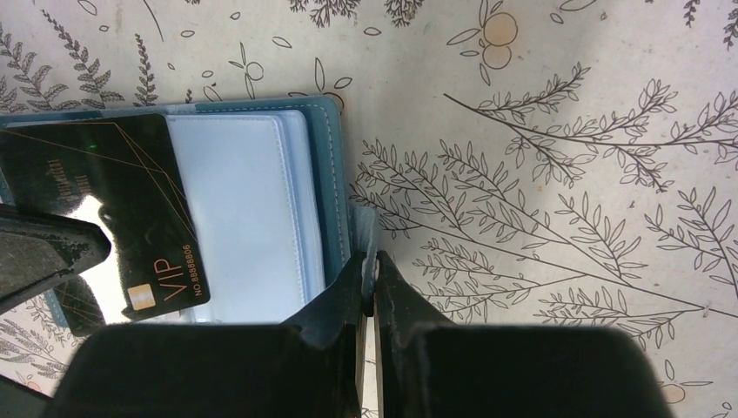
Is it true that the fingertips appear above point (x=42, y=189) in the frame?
no
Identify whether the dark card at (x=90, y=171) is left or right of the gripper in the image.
left
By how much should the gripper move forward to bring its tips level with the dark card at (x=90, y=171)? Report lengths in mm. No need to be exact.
approx. 21 millimeters
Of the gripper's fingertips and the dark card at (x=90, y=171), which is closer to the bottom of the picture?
the gripper's fingertips
